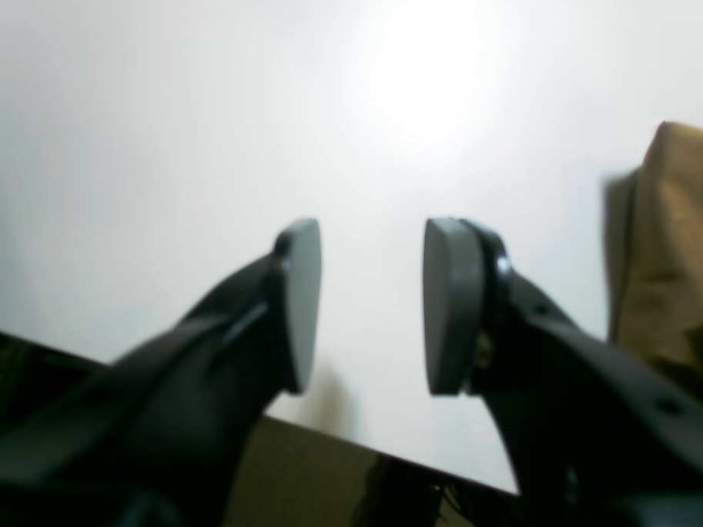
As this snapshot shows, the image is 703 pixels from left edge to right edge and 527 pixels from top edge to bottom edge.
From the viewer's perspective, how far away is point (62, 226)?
17.7 centimetres

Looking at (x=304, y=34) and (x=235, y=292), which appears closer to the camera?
(x=235, y=292)

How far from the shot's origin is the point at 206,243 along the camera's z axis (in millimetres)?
179

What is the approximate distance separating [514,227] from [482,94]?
6.3cm

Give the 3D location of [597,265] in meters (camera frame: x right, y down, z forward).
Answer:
(0.114, 0.001, 0.186)

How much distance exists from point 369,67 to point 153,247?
0.397 feet

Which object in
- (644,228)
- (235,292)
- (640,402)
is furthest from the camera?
(644,228)

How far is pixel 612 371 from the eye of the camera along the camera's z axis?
0.06m

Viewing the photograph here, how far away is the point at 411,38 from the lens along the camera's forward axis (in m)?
0.19

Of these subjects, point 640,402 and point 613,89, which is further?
point 613,89

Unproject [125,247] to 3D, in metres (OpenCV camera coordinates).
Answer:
(-0.092, -0.007, 0.178)

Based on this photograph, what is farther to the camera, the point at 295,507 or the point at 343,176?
the point at 295,507

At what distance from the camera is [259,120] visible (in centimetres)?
18.4

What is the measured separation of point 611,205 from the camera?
0.617 ft

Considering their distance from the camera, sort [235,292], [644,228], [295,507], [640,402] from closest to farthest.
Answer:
[640,402]
[235,292]
[644,228]
[295,507]

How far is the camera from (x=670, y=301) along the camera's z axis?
16.0 centimetres

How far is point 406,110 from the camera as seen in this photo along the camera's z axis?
0.19 m

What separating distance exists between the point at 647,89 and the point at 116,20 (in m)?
0.24

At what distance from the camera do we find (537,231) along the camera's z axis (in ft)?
0.61

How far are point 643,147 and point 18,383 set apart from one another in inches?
41.40

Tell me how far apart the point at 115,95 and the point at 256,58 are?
60 mm

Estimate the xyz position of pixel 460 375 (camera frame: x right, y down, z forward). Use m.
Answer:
(0.025, 0.026, 0.094)

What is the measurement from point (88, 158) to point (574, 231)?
21.2 cm
